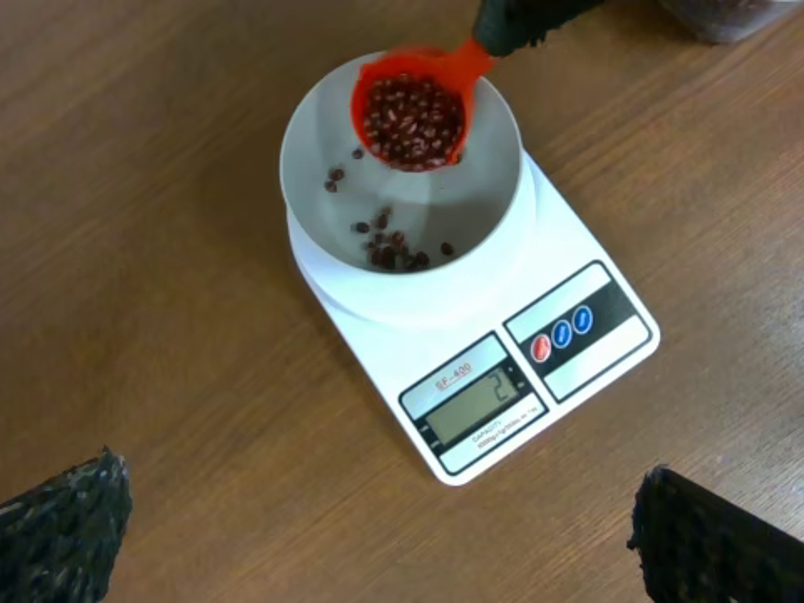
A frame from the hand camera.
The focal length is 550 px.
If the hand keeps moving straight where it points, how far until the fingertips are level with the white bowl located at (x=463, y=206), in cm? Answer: 22.5 centimeters.
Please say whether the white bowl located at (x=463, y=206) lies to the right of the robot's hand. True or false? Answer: True.
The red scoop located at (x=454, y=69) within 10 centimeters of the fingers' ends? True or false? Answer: False.
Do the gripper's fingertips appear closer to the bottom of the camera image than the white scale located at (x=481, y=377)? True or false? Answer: True.
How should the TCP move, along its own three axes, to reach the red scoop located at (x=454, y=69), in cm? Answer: Right by 2.8 centimeters, then up by 5.9 centimeters, then forward by 18.6 centimeters.
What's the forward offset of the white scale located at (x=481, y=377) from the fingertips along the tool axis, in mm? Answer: 189 millimeters.
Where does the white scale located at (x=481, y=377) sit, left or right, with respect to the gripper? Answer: Right.
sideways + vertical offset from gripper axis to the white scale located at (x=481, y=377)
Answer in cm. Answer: Right by 5.2 centimeters, then down by 10.3 centimeters.
